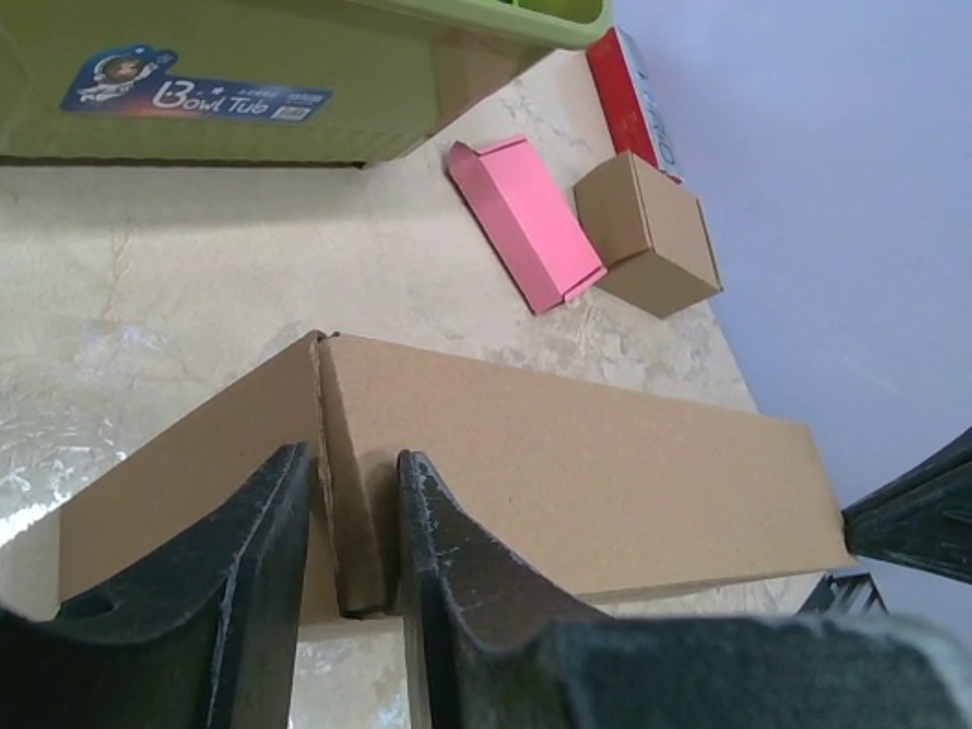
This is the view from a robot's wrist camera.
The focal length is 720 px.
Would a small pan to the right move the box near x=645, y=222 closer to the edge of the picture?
No.
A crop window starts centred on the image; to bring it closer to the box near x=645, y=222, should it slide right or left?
Right.
